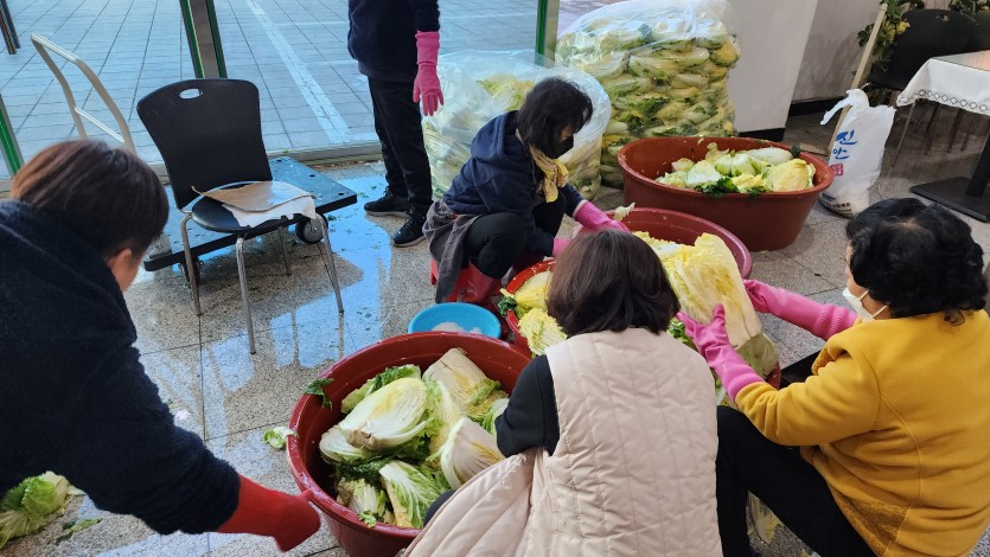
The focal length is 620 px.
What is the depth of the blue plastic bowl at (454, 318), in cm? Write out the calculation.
Opposite edges: (409, 321), (501, 327)
Physical size ~ 36.8 cm
Size in pixels = sqrt((501 - 409)**2 + (327 - 321)**2) = 92 px
Depth = focal length * physical size / size in pixels = 620 * 36.8 / 92 = 248.0 cm
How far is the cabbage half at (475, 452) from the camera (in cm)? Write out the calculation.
Opposite edges: (441, 470), (495, 435)
Physical size ~ 17.4 cm
Size in pixels = sqrt((495 - 441)**2 + (470 - 435)**2) = 64 px
Depth = focal length * physical size / size in pixels = 620 * 17.4 / 64 = 168.6 cm
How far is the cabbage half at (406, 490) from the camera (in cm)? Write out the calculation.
Opposite edges: (378, 470), (433, 502)
Physical size ~ 17.4 cm
Size in pixels = sqrt((433 - 378)**2 + (502 - 470)**2) = 64 px
Depth = focal length * physical size / size in pixels = 620 * 17.4 / 64 = 168.6 cm
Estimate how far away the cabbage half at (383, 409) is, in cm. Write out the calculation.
Opposite edges: (344, 437), (427, 387)
Physical size ~ 28.5 cm
Size in pixels = sqrt((427 - 344)**2 + (437 - 387)**2) = 97 px
Depth = focal length * physical size / size in pixels = 620 * 28.5 / 97 = 182.2 cm
